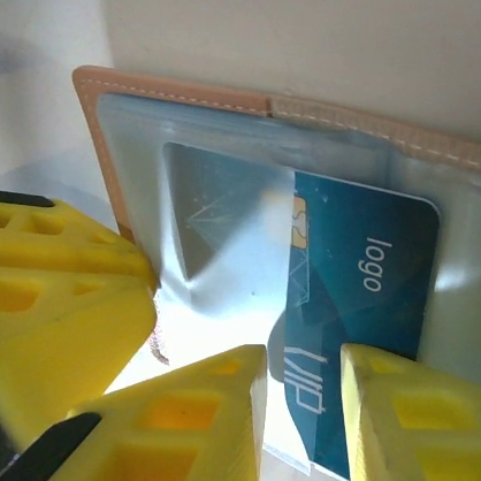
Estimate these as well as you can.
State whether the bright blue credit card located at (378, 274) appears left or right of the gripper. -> right
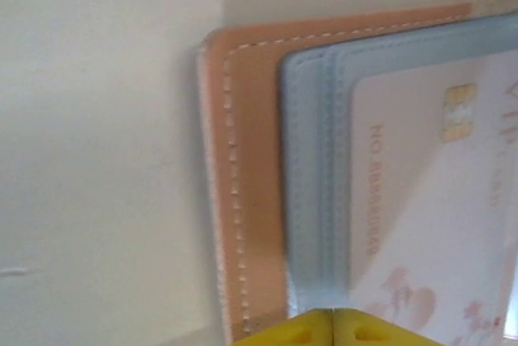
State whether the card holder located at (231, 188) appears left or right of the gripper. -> left
